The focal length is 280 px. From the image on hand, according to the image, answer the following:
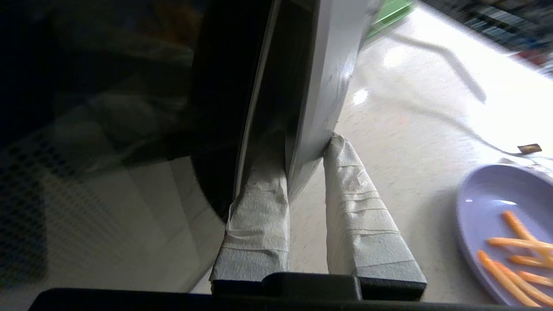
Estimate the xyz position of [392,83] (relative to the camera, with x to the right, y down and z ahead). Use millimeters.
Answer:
(174, -110, 421)

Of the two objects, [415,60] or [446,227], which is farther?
[415,60]

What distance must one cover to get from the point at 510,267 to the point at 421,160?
149mm

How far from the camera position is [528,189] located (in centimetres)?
35.2

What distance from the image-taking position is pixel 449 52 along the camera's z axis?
1.601ft

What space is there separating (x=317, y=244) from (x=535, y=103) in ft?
1.542

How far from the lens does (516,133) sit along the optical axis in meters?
0.418

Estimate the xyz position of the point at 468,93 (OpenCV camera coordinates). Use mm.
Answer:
(304, -100, 442)

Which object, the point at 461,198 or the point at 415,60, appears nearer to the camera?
the point at 461,198

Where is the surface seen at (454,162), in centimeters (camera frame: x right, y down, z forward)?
(23.5, 0.9, 36.9)

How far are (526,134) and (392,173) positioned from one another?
0.839 feet

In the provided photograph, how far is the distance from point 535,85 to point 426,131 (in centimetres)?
28.6

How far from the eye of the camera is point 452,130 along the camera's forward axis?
1.300 feet

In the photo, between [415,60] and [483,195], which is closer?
[483,195]

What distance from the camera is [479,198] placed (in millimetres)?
343

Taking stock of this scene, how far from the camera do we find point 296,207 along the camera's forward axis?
0.961 feet

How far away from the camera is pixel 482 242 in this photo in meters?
0.314

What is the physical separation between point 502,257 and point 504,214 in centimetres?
5.8

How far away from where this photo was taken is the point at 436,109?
411 mm

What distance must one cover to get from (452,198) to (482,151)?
0.101 meters

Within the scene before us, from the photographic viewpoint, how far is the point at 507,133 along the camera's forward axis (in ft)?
1.359
